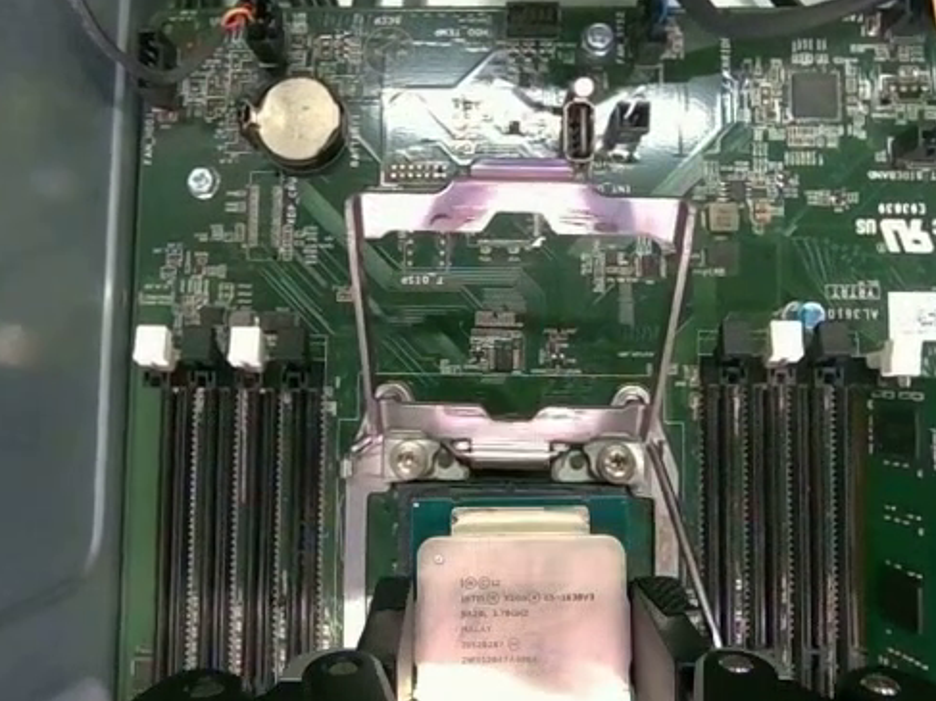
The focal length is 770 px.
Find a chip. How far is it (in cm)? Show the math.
Position in the image: (813, 87)
Endpoints: (790, 96), (840, 96)
Size in pixels = 840 − 790 = 50 px
True size ≈ 1.2 cm
Depth = focal length × true size / size in pixels = 770 × 1.2 / 50 = 18.5 cm
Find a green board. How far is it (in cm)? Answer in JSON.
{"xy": [514, 317], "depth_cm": 17.9}
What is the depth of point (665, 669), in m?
0.125
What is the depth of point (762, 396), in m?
0.173
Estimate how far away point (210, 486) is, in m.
0.175
